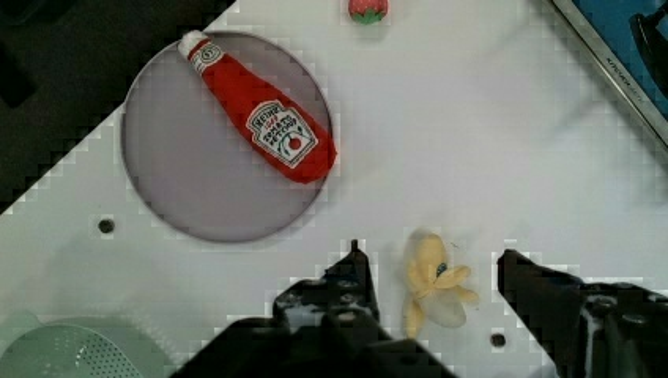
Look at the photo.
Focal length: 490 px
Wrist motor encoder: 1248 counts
the depth at point column 635, row 194 (metres)?
0.609
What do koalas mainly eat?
Eucalyptus leaves
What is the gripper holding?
Nothing, its jaws are open
Does point column 511, row 218 sit beyond the 1 m mark from the camera? (yes/no)
no
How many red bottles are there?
One
Straight-line distance, point column 511, row 218 to point column 649, row 222 (metres)?
0.176
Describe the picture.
Black gripper jaws are open over a white surface with a ketchup bottle on a round plate, a toy strawberry, a yellow peeled-banana-like item and part of a green strainer.
Report the depth value at the banana at pixel column 432, row 287. (in metres)
0.575
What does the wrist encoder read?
1248 counts
